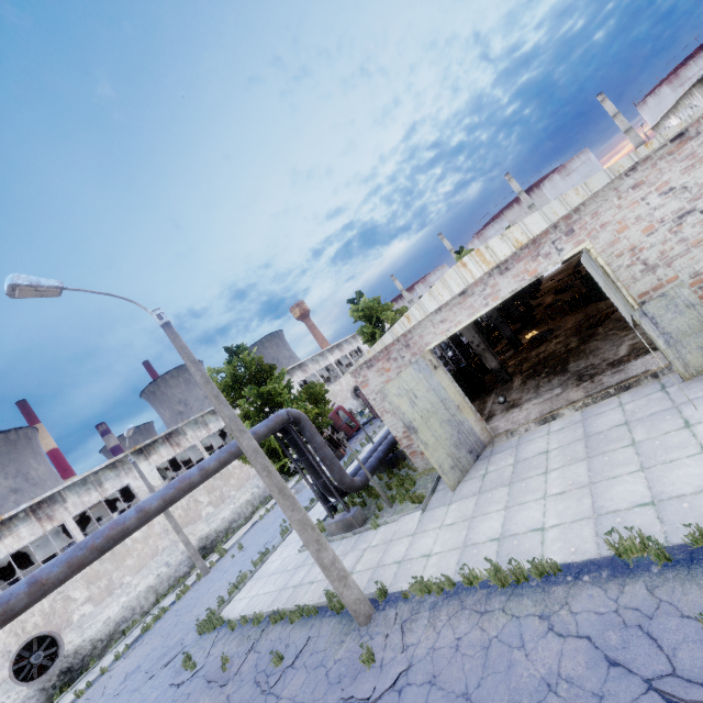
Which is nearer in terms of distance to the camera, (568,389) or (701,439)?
(701,439)

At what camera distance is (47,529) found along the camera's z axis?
71.3ft

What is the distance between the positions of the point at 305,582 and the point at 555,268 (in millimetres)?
56652

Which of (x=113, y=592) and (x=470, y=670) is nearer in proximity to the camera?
(x=470, y=670)

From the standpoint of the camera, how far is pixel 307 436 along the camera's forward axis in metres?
14.1

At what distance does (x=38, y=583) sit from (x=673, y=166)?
16.7 meters

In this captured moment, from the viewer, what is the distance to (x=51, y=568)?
743 cm

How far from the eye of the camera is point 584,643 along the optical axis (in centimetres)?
482

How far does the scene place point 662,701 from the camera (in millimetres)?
3814

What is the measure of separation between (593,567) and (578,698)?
1.97 m

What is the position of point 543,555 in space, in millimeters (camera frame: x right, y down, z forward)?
(3604, 3831, 6609)

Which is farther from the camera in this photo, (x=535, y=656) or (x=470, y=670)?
(x=470, y=670)

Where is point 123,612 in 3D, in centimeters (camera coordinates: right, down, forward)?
(-1431, 1637, 2206)

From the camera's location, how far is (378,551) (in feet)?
35.2

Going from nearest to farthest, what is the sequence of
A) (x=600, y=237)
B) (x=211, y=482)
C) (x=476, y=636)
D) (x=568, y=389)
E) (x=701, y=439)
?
(x=476, y=636)
(x=701, y=439)
(x=600, y=237)
(x=568, y=389)
(x=211, y=482)

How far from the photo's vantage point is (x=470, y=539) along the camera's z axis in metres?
8.40

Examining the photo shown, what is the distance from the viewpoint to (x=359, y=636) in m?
7.87

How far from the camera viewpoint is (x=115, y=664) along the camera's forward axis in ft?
57.7

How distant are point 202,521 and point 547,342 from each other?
2772cm

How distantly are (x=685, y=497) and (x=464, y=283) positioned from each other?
23.9ft

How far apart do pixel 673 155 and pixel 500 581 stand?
10.2 m

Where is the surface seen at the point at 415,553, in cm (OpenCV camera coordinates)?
(172, 538, 939)

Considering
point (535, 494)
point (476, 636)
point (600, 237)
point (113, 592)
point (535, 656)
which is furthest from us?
point (113, 592)
